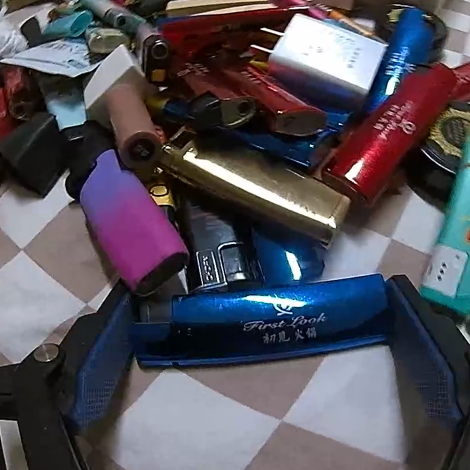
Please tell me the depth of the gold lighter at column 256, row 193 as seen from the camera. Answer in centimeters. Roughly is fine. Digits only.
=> 12
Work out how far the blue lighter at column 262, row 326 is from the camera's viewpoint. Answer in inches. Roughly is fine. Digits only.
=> 4
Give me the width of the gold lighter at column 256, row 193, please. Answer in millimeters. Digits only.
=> 20
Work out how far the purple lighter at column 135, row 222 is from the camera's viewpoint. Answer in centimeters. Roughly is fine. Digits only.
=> 11
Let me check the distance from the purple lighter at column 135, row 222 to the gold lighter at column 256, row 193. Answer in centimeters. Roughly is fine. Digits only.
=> 4
